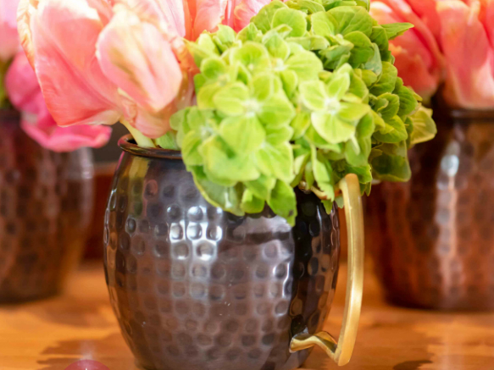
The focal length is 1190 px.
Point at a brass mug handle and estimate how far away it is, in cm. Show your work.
Pixel: (353, 282)
Endpoints: (333, 360), (357, 177)
Span in pixels = √((357 - 333)² + (360 - 177)²) = 185 px
True span ≈ 6.9 cm
Depth = focal length · true span / span in pixels = 1190 · 6.9 / 185 = 44.4 cm
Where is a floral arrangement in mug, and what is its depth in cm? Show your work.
Pixel: (229, 75)
Endpoints: (19, 18), (432, 133)
Span in pixels = √((432 - 19)² + (133 - 18)²) = 429 px
True span ≈ 15.5 cm
Depth = focal length · true span / span in pixels = 1190 · 15.5 / 429 = 43.0 cm
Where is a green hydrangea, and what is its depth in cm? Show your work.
Pixel: (299, 104)
Endpoints: (185, 160), (408, 25)
Span in pixels = √((408 - 185)² + (160 - 25)²) = 261 px
True span ≈ 9.3 cm
Depth = focal length · true span / span in pixels = 1190 · 9.3 / 261 = 42.4 cm
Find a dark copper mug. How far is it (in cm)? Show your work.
Pixel: (224, 274)
Endpoints: (104, 234), (356, 320)
Span in pixels = √((356 - 104)² + (320 - 234)²) = 266 px
True span ≈ 10.2 cm
Depth = focal length · true span / span in pixels = 1190 · 10.2 / 266 = 45.6 cm
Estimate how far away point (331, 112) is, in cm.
41.8
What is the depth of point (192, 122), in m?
0.42
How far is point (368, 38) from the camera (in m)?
0.43
